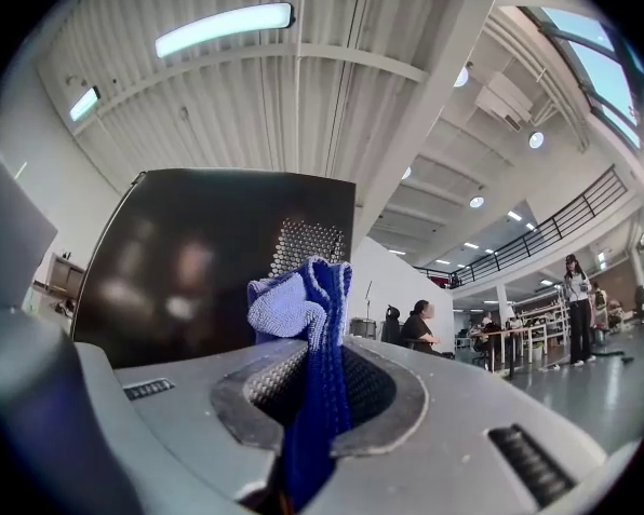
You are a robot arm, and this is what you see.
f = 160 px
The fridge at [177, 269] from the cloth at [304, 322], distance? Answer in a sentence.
The distance separating the fridge at [177, 269] and the cloth at [304, 322] is roughly 12.6cm.
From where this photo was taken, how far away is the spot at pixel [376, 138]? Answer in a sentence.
In this image, the depth of the spot at pixel [376, 138] is roughly 152.8cm.
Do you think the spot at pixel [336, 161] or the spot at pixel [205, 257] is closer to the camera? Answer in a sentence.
Measured from the camera, the closer of the spot at pixel [336, 161] and the spot at pixel [205, 257] is the spot at pixel [205, 257].
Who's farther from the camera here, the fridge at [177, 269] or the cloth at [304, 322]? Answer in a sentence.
Between the fridge at [177, 269] and the cloth at [304, 322], the object deeper in the scene is the fridge.
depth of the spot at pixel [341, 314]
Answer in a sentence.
Judging by eye, the spot at pixel [341, 314] is 9.4cm from the camera.
